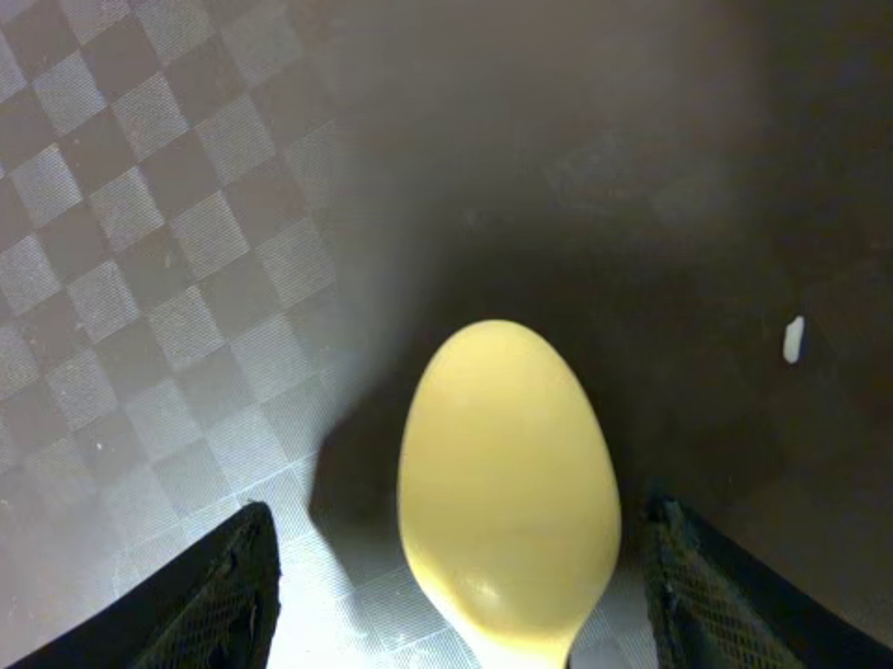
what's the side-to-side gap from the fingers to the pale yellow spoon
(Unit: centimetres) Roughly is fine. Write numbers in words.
One centimetre to the right
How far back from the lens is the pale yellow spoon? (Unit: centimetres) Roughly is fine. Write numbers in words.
Nine centimetres
